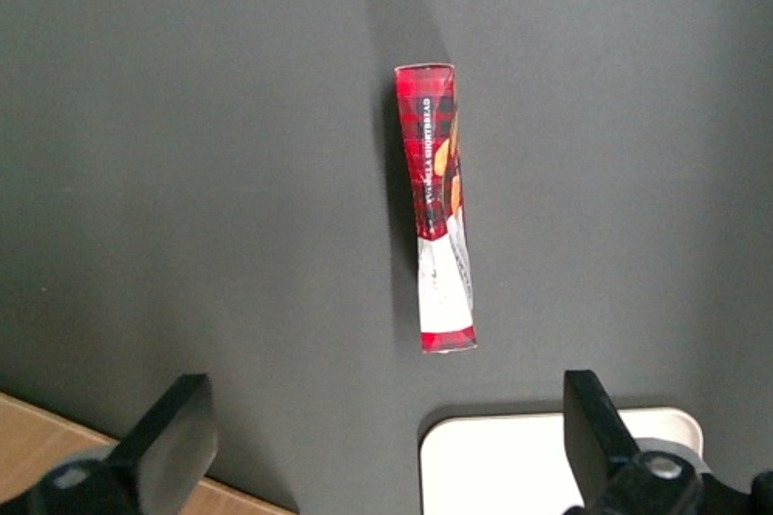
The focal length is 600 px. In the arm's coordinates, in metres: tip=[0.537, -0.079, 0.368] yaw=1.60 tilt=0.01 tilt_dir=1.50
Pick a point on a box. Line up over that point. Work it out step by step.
Box: at (439, 209)
Spot straight below the gripper: (406, 176)
Gap right in the picture ≈ 0.025 m
Gap up in the picture ≈ -0.008 m
Picture right, in the arm's axes = (cos(yaw), sin(yaw)) = (cos(1.60), sin(1.60)) = (-0.029, 1.000)
Picture up, in the arm's axes = (-sin(yaw), cos(yaw)) = (-1.000, -0.029)
Move = gap right * picture right + gap up * picture up = 0.025 * (-0.029, 1.000) + (-0.008) * (-1.000, -0.029) = (0.007, 0.025) m
Target = tip + move = (0.537, -0.079) + (0.007, 0.025) = (0.544, -0.054) m
Distance to move = sqrt(0.007^2 + 0.025^2) = 0.026 m
Already lined up (within 0.02 m)? 0.026 >= 0.02, so no
